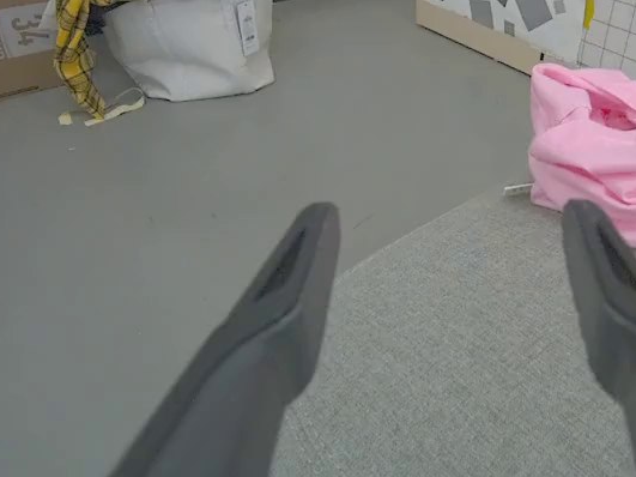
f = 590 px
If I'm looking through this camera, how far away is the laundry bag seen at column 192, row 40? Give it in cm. 125.0 cm
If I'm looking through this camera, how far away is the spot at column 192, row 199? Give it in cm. 110.0 cm
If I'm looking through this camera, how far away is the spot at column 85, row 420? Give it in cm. 77.1 cm
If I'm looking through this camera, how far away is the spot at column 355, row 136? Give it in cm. 123.7 cm
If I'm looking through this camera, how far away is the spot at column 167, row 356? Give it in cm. 83.3 cm
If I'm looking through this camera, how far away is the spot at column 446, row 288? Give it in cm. 31.8 cm
